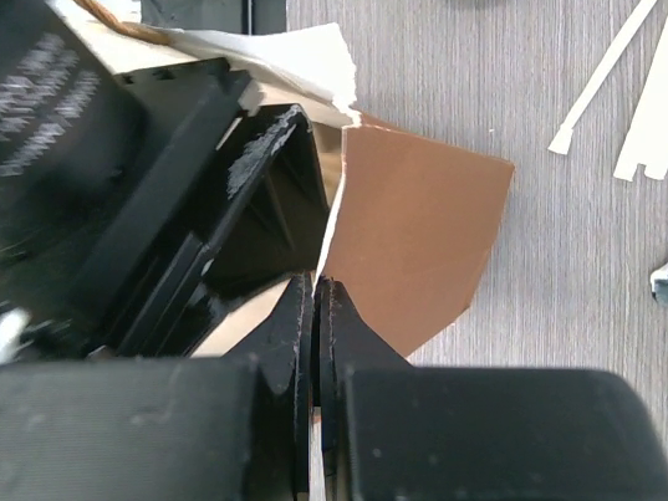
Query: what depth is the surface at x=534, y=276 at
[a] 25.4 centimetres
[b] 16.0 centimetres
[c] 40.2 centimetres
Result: [c]
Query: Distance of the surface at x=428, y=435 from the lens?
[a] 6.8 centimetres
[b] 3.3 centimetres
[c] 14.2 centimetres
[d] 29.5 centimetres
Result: [b]
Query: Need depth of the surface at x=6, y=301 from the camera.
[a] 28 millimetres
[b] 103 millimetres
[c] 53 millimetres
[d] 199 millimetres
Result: [b]
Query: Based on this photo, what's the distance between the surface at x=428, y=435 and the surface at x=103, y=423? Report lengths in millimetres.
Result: 22 millimetres
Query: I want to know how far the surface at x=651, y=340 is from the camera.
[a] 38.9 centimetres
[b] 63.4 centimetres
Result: [a]
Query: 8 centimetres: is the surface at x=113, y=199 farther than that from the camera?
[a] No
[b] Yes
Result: [b]
